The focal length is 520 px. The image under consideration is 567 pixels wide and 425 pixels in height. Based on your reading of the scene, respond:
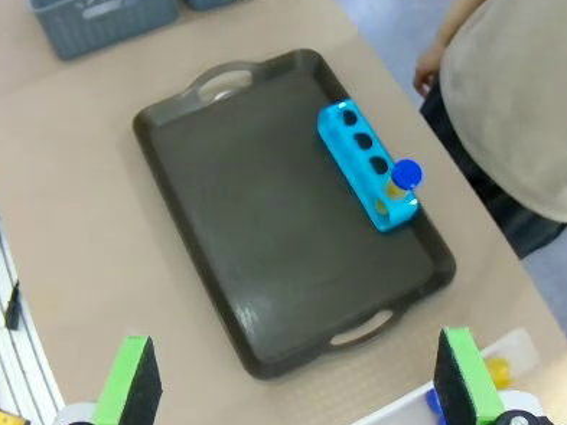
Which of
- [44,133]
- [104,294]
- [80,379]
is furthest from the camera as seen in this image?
[44,133]

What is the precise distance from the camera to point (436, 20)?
6.542ft

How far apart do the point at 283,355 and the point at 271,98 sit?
353mm

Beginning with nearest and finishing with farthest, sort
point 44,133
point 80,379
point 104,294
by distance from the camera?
point 80,379
point 104,294
point 44,133

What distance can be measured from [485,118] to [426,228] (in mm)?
181

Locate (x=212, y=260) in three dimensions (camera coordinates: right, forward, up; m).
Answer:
(-0.086, 0.630, -0.058)

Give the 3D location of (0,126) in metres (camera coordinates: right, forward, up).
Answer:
(-0.420, 0.693, 0.126)

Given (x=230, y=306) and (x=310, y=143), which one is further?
(x=310, y=143)

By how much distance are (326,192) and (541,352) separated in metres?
0.354

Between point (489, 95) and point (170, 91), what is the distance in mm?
444

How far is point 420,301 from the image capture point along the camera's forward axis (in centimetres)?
60.0

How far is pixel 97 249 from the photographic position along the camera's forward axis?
2.075 ft

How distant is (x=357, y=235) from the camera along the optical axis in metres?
0.654

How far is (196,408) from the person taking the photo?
1.860 ft

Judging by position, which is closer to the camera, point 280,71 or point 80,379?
point 80,379

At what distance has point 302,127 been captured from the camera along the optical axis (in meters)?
0.709

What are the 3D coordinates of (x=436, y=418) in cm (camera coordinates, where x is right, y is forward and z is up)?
(18.1, 57.3, -24.6)

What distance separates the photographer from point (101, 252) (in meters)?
0.632

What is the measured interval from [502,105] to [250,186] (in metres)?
0.347

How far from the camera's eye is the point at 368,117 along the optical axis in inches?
28.61

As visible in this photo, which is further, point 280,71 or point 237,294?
point 280,71

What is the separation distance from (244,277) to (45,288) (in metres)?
0.254

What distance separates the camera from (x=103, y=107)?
711 mm
